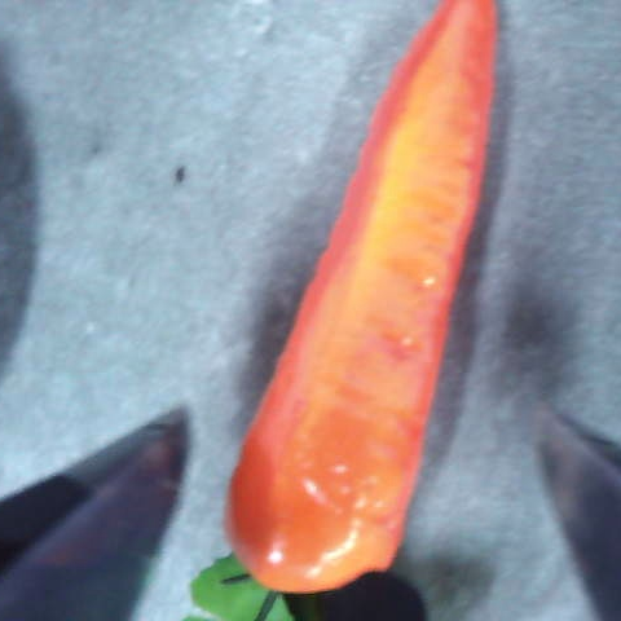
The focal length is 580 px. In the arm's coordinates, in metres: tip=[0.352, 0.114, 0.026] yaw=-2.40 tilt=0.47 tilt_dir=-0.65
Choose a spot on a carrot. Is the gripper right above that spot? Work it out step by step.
Carrot: pixel (331, 456)
Where the gripper would land: (365, 421)
Error right in the picture ≈ -0.005 m
Error up in the picture ≈ -0.004 m
Picture right, in the arm's axes = (cos(yaw), sin(yaw)) = (cos(-2.40), sin(-2.40)) = (-0.737, -0.675)
Picture up, in the arm's axes = (-sin(yaw), cos(yaw)) = (0.675, -0.737)
Move = error right × picture right + error up × picture up = -0.005 × (-0.737, -0.675) + (-0.004) × (0.675, -0.737) = (0.001, 0.006) m
New position = tip + move = (0.352, 0.114) + (0.001, 0.006) = (0.353, 0.120) m
Distance to move = √(0.001² + 0.006²) = 0.006 m
Lined up (within 0.02 m)? 0.006 < 0.02, so yes
